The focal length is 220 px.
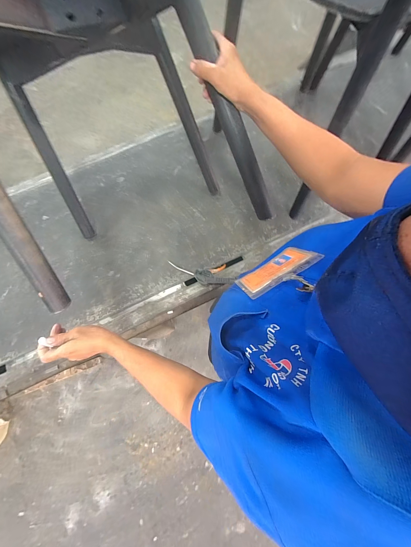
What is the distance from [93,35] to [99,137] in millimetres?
1815

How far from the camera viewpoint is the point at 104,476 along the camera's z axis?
1.175 m

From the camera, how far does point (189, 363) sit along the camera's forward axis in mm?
1353

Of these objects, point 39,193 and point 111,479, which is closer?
point 39,193

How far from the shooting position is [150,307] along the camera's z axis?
0.710 metres

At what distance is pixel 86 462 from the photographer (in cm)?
120.5

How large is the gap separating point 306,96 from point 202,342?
4.280 feet

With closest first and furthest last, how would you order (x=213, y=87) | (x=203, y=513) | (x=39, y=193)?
(x=213, y=87)
(x=39, y=193)
(x=203, y=513)

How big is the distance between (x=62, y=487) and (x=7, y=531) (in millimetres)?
303

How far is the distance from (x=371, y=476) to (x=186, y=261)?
0.659 meters

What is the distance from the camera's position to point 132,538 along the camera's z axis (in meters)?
1.117

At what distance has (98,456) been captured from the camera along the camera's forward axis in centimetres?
120.5

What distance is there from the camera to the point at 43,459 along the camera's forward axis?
3.954 ft

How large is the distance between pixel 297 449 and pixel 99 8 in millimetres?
646

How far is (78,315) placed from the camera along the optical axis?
709 millimetres

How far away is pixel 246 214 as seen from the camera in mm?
778

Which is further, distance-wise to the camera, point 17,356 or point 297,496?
point 17,356

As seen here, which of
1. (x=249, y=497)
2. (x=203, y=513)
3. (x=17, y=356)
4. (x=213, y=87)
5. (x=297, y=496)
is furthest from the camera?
(x=203, y=513)

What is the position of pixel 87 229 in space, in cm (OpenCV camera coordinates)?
(-40.7, -15.3, 76.3)

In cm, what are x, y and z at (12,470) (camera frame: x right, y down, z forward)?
(-104.1, 106.2, 119.4)

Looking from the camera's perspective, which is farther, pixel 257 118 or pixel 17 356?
pixel 17 356

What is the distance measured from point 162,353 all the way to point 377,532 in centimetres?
134.2

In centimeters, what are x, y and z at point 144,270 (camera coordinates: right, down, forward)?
(-20.2, -1.1, 74.0)
